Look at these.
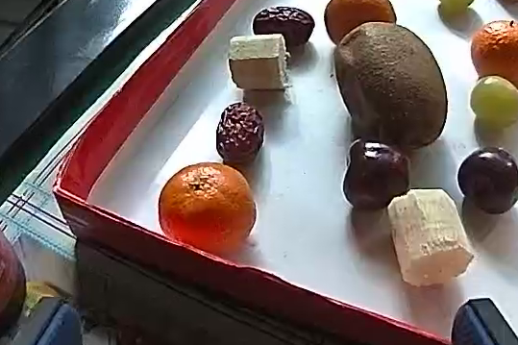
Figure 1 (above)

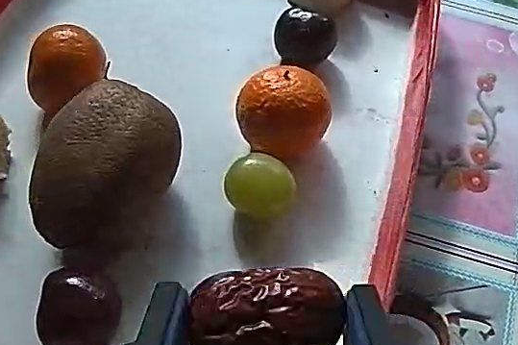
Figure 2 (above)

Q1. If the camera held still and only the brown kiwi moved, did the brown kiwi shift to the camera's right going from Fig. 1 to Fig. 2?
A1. no

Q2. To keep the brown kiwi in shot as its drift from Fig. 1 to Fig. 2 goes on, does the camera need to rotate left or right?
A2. left

